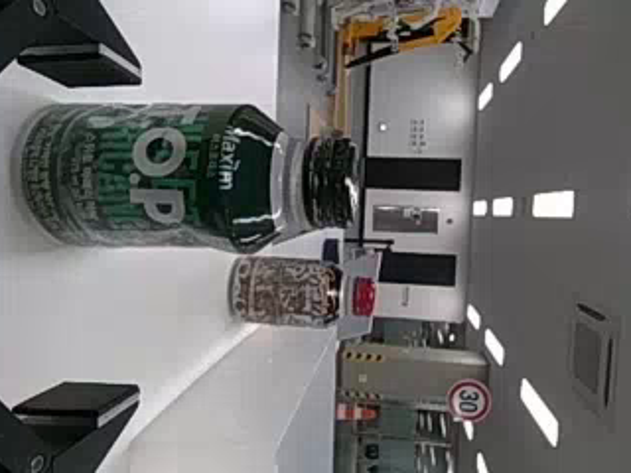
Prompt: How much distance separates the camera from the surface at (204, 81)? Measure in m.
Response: 0.335 m

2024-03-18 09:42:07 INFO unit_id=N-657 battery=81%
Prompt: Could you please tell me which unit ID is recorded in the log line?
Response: The recorded unit ID is N-657.

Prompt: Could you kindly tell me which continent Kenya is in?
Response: Africa

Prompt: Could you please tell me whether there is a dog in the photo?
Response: No, there is no dog in the photo.

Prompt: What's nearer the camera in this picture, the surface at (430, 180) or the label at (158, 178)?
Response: The label at (158, 178)

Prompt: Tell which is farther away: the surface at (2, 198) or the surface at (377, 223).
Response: The surface at (377, 223)

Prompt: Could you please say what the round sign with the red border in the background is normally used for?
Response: Showing a speed limit

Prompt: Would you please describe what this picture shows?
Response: The picture, turned on its side, shows a green Maxim T.O.P bottle with a dark cap and a brown-and-white patterned bottle with a red cap on a white surface, with dark gripper fingers at the edge and a large indoor space with ceiling lights behind.

